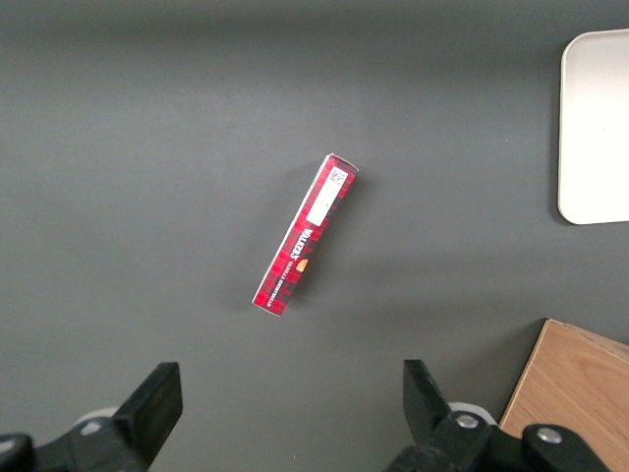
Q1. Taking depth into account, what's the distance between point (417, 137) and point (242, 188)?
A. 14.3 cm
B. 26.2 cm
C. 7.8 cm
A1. B. 26.2 cm

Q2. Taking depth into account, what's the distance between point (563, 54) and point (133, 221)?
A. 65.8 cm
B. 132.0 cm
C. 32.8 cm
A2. A. 65.8 cm

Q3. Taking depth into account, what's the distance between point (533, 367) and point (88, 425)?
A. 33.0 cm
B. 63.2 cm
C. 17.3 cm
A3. B. 63.2 cm

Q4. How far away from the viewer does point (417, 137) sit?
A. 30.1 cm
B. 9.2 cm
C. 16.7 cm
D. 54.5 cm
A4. D. 54.5 cm

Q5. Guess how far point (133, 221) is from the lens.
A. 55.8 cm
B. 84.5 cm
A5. A. 55.8 cm

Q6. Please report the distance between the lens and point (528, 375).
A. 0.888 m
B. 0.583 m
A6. B. 0.583 m

